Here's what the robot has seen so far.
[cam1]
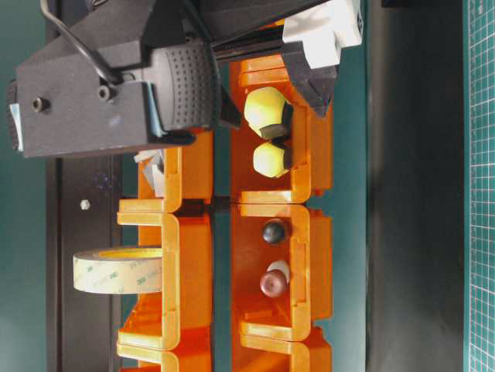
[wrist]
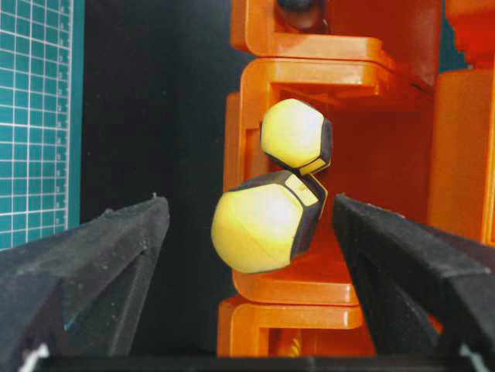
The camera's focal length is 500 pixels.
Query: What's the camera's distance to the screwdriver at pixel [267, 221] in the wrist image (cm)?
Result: 14.1cm
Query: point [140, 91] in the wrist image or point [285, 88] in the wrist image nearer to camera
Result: point [285, 88] in the wrist image
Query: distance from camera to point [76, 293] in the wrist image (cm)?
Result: 9.0cm
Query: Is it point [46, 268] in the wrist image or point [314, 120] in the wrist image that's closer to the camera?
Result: point [46, 268] in the wrist image
